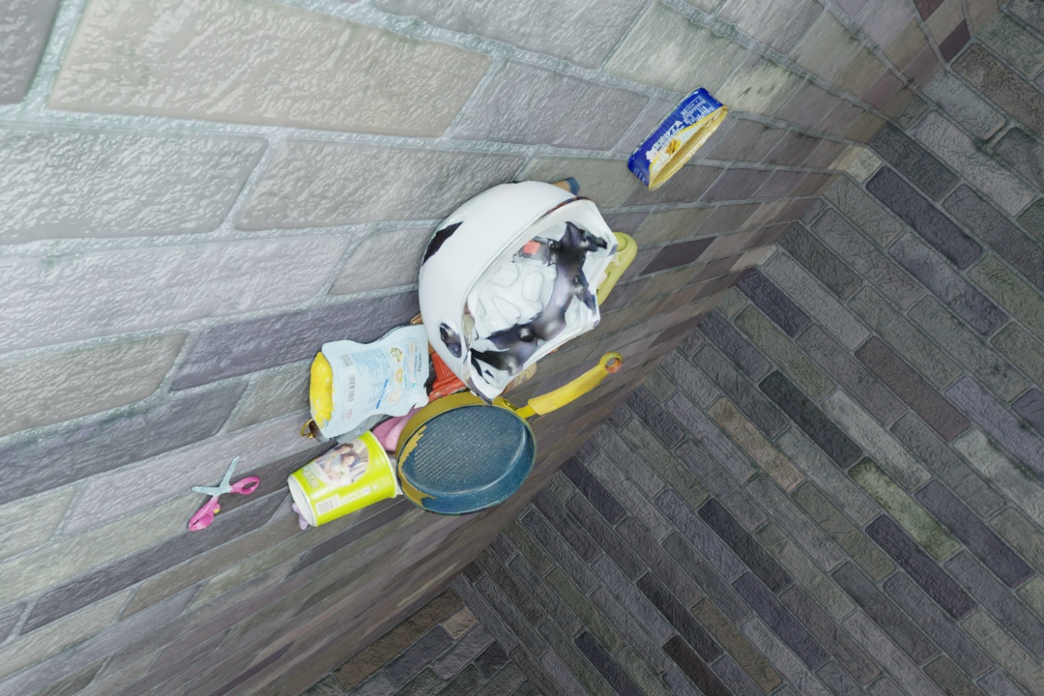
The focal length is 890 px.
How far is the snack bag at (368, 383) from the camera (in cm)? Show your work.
Endpoints: (309, 384), (427, 384)
Actual size ≈ 13.7 cm
Size in the image = 427 − 309 = 118 px
Depth = focal length × actual size / size in the image = 890 × 13.7 / 118 = 103.3 cm
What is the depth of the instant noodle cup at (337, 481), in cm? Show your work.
Endpoints: (292, 499), (392, 460)
Actual size ≈ 14.9 cm
Size in the image = √((392 − 292)² + (499 − 460)²) = 107 px
Depth = focal length × actual size / size in the image = 890 × 14.9 / 107 = 123.9 cm
